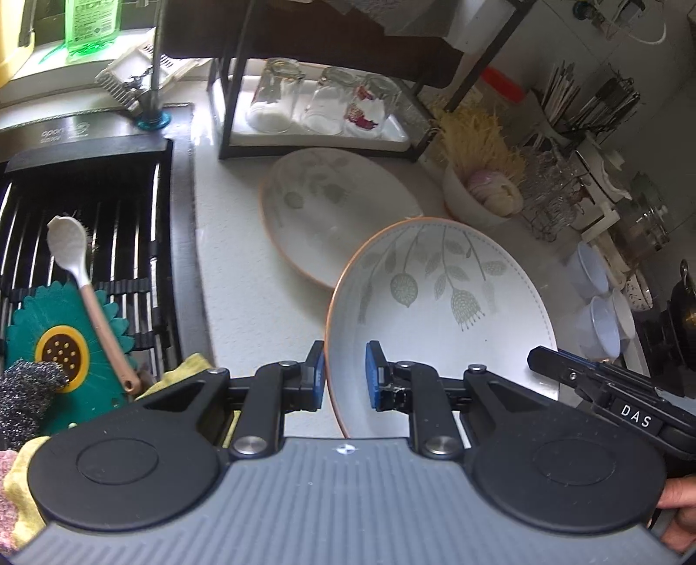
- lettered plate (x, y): no lettered plate in this image
- the roll-up rack camera depth: 32.2 cm
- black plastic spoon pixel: can't see any black plastic spoon
- the black rack located at (232,93) range from camera: 25.9 cm
